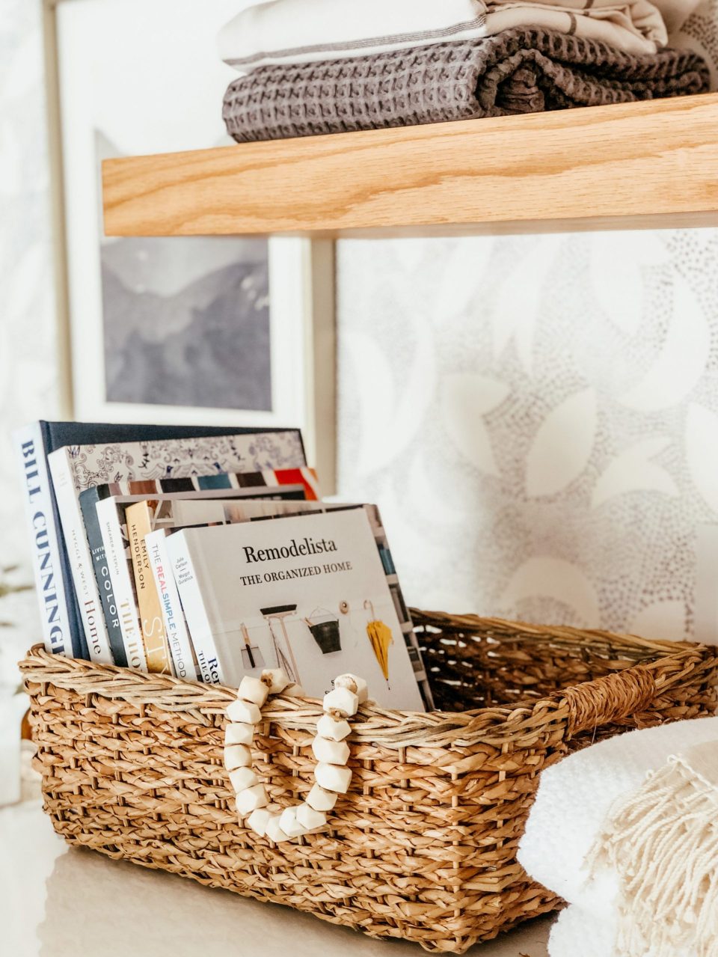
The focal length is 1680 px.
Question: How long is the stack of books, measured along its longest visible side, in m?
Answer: 0.38

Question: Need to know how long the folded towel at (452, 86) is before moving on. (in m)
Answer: 0.41

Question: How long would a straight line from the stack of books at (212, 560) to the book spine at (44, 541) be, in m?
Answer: 0.19

